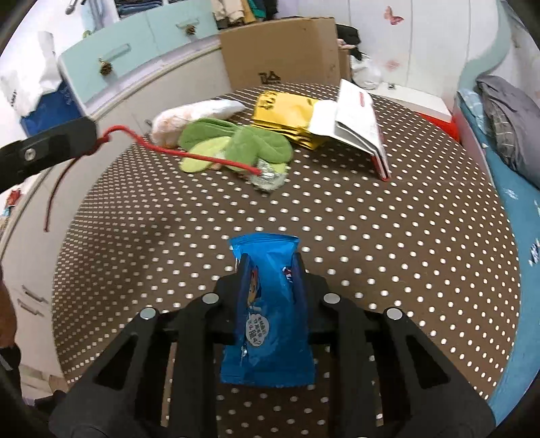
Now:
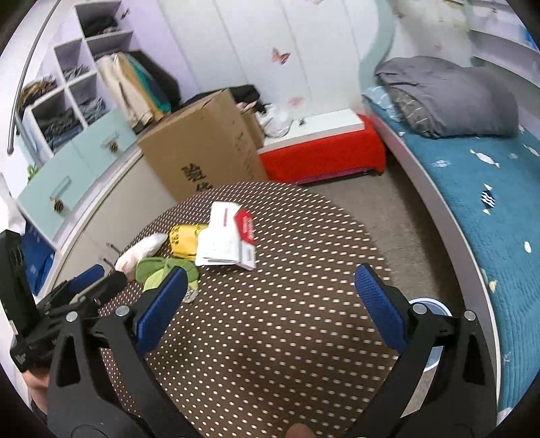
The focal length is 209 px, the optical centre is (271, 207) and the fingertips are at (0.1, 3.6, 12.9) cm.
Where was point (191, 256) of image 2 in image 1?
[286, 129]
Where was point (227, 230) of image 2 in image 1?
[367, 112]
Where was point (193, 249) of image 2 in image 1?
[295, 120]
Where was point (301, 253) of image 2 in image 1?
[445, 187]
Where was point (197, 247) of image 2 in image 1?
[310, 117]
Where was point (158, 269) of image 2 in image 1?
[221, 136]
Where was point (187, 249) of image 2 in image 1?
[284, 119]
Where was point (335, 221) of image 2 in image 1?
[474, 172]
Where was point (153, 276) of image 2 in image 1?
[208, 143]
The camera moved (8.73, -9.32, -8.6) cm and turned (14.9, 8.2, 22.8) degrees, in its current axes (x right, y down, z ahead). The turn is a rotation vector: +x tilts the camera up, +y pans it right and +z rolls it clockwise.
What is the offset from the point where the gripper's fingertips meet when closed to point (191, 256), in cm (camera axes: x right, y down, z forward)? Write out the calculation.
In image 1: (286, 129)
Lens distortion: too large to triangulate
Depth ≈ 29.2 cm
Right of the camera ≈ -12.1 cm
Down from the camera ≈ 7.3 cm
Offset = (right, down, depth) − fingertips = (-12.1, 7.3, 29.2) − (0.1, 3.6, 12.9) = (-12.2, 3.7, 16.3) cm
Between the fingers? no
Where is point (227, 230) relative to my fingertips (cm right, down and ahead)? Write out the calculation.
In image 1: (367, 112)
Lens distortion: too large to triangulate
Depth ≈ 27.1 cm
Right of the camera = (x − centre x) × depth ÷ focal length = (227 − 271) × 27.1 ÷ 209 = -5.7 cm
Down from the camera = (y − centre y) × depth ÷ focal length = (230 − 207) × 27.1 ÷ 209 = 3.0 cm
Offset = (right, down, depth) − fingertips = (-5.7, 3.0, 27.1) − (0.1, 3.6, 12.9) = (-5.8, -0.6, 14.2) cm
Between the fingers? no
